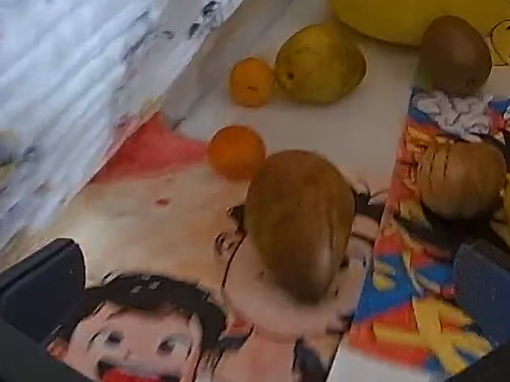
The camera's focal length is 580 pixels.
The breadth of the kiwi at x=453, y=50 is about 5.6 cm.
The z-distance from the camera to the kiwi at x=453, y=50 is 40.3 cm.
